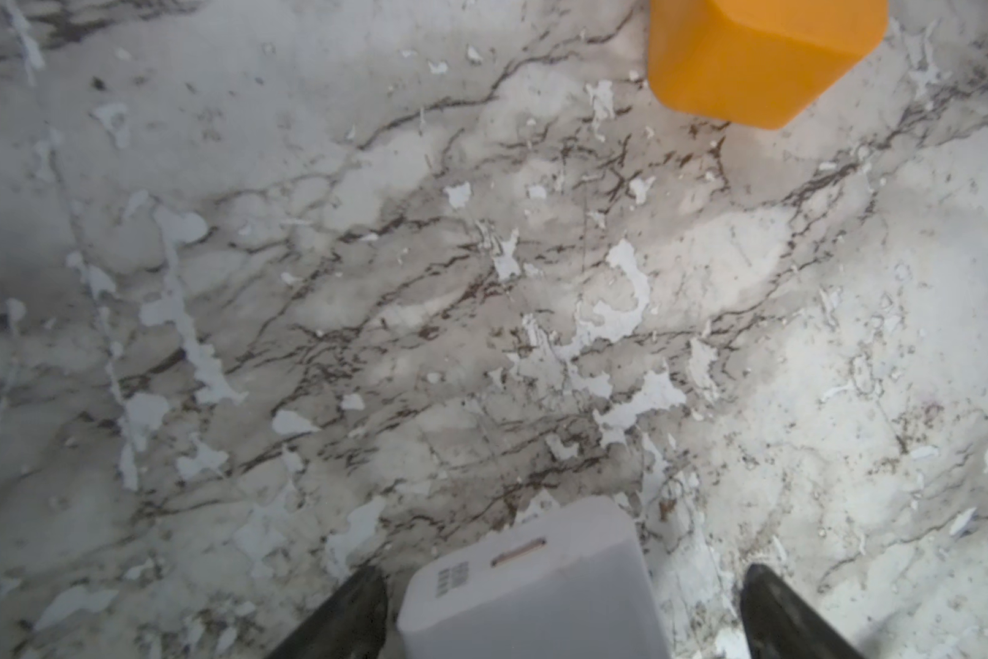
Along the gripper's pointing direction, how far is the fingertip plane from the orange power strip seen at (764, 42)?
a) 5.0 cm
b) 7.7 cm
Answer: a
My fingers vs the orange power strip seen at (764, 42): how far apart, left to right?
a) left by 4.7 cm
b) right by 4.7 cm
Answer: b
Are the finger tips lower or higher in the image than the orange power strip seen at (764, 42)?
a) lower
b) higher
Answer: a
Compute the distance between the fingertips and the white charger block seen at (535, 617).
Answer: 1.8 cm
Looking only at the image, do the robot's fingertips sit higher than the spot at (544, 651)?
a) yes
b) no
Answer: a
